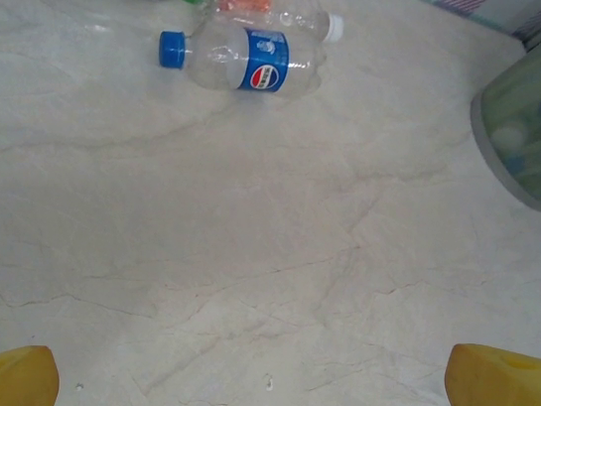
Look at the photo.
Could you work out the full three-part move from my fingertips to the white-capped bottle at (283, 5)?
3.8 cm right, 9.6 cm up, 39.5 cm forward
